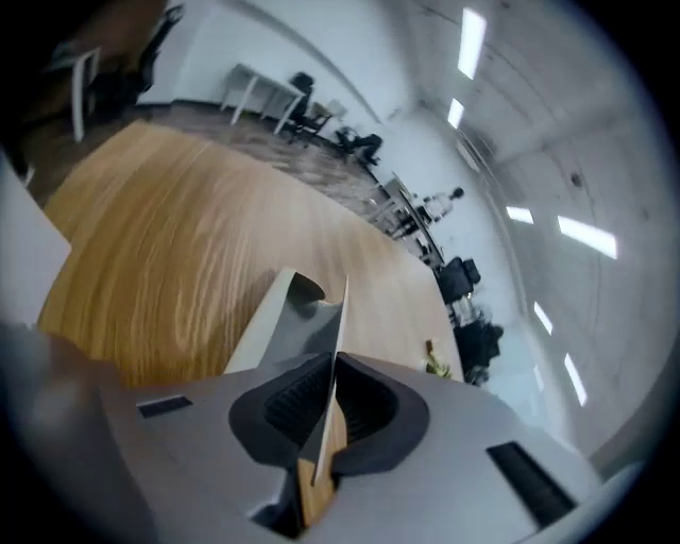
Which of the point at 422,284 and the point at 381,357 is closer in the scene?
the point at 381,357

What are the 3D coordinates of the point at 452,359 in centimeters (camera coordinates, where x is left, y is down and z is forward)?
(-49.0, 36.1, 55.5)

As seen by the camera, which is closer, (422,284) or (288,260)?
(288,260)

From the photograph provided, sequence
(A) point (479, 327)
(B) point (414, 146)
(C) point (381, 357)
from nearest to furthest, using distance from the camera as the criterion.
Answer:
1. (C) point (381, 357)
2. (A) point (479, 327)
3. (B) point (414, 146)

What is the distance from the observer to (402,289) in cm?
41.7

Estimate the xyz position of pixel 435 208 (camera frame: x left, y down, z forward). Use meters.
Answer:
(-1.723, -1.176, 2.464)

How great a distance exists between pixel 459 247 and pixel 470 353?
4750mm

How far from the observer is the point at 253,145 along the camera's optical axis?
1481 mm

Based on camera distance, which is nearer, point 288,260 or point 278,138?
point 288,260

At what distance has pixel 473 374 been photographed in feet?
3.375

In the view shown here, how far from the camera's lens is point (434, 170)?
4042 millimetres

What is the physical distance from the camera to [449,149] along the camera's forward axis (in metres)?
3.517

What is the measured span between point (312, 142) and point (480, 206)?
16.563 ft

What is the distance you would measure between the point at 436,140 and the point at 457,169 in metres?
1.095

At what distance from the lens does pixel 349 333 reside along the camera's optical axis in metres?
0.226

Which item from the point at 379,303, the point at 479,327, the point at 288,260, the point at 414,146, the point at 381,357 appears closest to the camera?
the point at 288,260

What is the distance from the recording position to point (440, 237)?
4.736 meters

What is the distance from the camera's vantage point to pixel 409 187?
182.16 inches

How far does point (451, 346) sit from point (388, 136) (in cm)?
615.7

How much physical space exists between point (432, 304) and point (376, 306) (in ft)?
1.370

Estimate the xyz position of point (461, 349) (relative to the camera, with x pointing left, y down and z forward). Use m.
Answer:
(-1.353, 0.805, 1.405)

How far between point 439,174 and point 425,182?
49.8cm

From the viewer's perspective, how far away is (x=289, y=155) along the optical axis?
189.9 cm
